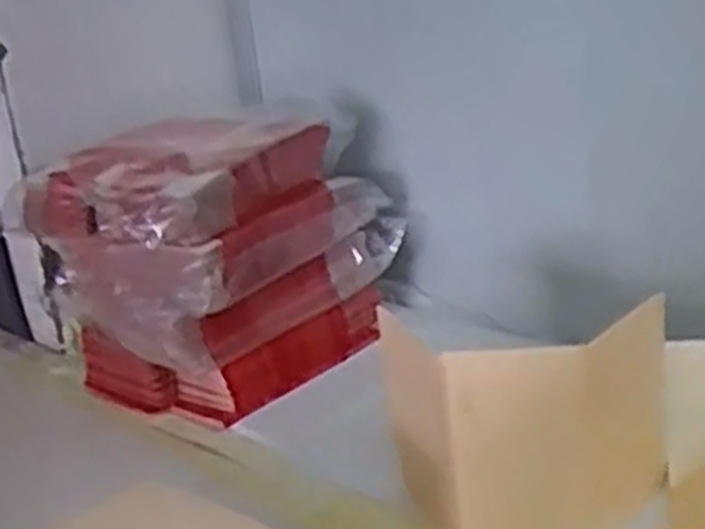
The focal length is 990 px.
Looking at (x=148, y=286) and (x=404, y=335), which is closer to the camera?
(x=404, y=335)

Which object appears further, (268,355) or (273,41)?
(273,41)

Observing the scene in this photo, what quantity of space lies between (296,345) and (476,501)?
28.2 cm

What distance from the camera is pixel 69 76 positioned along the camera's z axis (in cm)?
96.4

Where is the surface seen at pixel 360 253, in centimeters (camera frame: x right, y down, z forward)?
(0.7, -0.9, 81.5)

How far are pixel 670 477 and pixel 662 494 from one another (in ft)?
0.061

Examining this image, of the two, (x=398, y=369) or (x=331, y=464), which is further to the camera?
(x=331, y=464)

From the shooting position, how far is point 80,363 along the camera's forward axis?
871 millimetres

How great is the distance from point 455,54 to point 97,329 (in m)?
0.444

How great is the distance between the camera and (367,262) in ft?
2.682

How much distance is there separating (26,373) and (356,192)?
34.1 cm

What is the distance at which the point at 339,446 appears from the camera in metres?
0.756

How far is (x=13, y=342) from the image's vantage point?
36.77 inches

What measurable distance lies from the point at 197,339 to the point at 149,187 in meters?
0.112

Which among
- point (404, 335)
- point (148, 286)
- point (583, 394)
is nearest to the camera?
point (583, 394)

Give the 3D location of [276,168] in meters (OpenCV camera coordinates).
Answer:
(-0.058, -0.073, 0.753)

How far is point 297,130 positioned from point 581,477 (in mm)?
357

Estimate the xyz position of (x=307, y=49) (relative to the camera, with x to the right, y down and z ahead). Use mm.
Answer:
(-44, -209, 969)

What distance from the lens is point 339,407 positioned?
76.3 cm

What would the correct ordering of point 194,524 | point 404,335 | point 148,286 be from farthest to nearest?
point 148,286
point 404,335
point 194,524

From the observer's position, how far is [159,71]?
109.6 centimetres

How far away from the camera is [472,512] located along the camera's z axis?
20.90 inches

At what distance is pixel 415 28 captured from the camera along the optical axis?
3.182 ft
